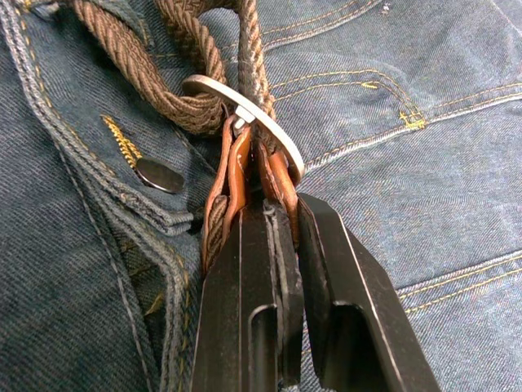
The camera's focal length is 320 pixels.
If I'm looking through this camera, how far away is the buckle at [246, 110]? 3.5in.
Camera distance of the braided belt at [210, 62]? 4.0in.
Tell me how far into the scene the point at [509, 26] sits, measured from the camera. 7.1in.
